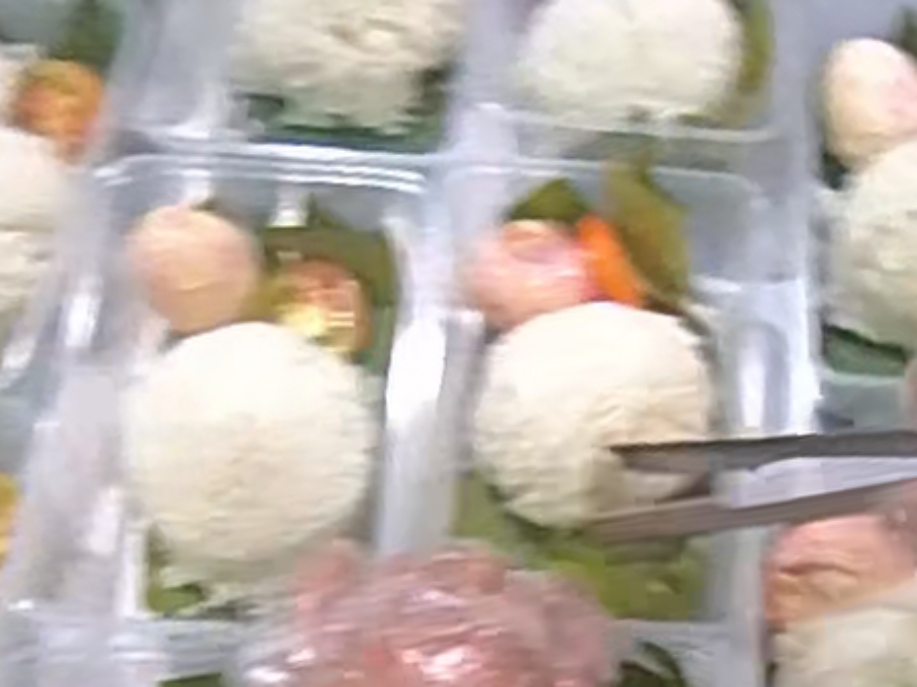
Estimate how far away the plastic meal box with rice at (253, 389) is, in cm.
50.2
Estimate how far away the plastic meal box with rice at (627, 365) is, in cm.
51.5
